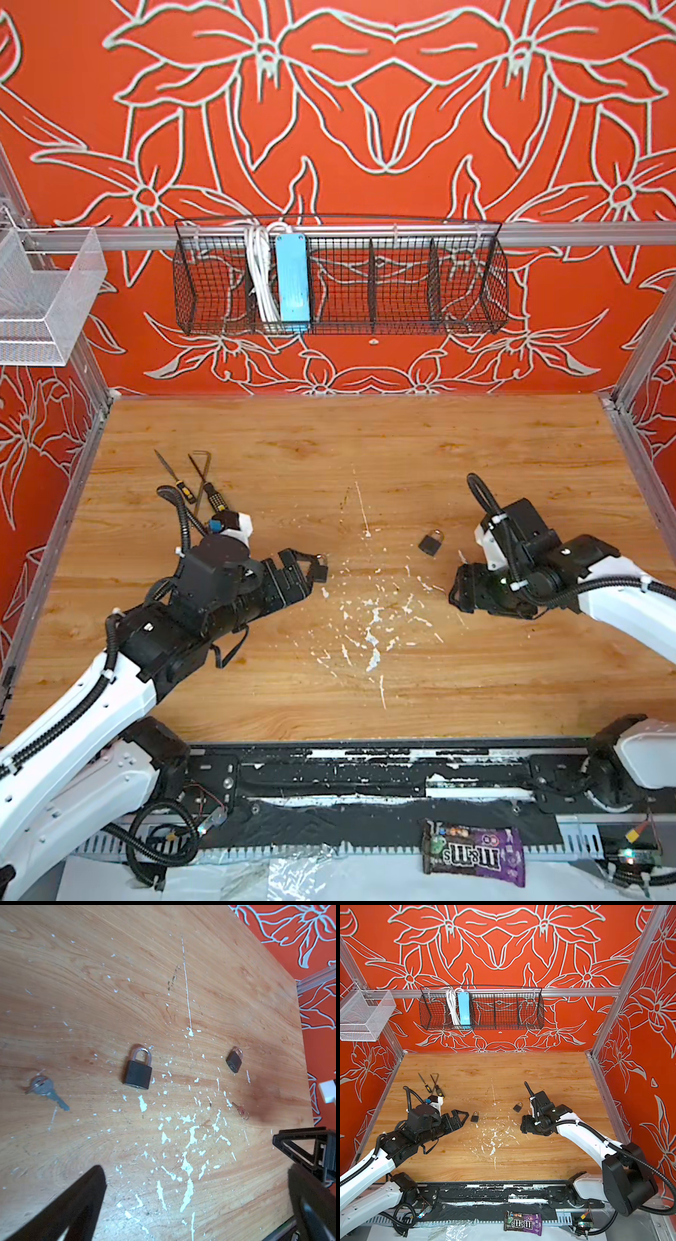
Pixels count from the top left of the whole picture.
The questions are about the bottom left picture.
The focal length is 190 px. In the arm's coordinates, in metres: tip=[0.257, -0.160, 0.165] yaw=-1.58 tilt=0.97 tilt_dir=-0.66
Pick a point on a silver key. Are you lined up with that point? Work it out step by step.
Silver key: at (45, 1088)
Where the gripper would land if lowered straight down: (98, 1145)
Error right in the picture ~ -0.055 m
Error up in the picture ~ 0.053 m
Picture right, in the arm's axes = (cos(yaw), sin(yaw)) = (cos(-1.58), sin(-1.58)) = (-0.009, -1.000)
Picture up, in the arm's axes = (-sin(yaw), cos(yaw)) = (1.000, -0.009)
Move = error right * picture right + error up * picture up = -0.055 * (-0.009, -1.000) + 0.053 * (1.000, -0.009) = (0.053, 0.055) m
Target = tip + move = (0.257, -0.160) + (0.053, 0.055) = (0.310, -0.105) m
Length of the move = sqrt(0.053**2 + 0.055**2) = 0.076 m
Lined up (within 0.02 m)? 0.076 >= 0.02, so no
